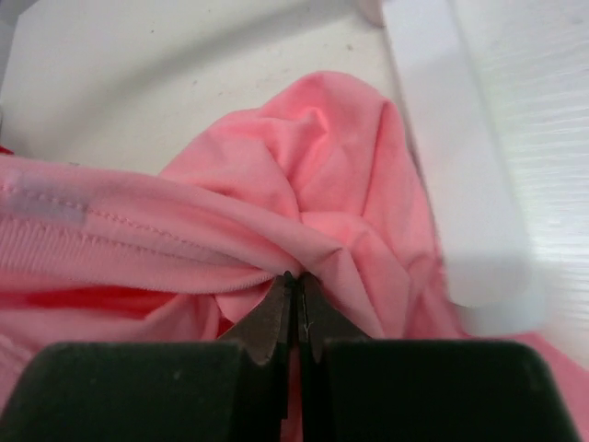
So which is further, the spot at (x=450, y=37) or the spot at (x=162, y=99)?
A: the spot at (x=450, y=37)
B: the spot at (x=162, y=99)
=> B
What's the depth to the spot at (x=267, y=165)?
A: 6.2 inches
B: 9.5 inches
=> A
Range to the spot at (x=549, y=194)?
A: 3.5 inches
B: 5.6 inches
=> B
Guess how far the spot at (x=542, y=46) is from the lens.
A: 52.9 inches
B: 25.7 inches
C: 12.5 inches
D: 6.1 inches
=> D
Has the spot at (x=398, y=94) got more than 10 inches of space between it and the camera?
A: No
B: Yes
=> A
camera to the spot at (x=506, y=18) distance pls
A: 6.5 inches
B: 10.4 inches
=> A
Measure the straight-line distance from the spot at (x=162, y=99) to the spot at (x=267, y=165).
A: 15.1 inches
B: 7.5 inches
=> B
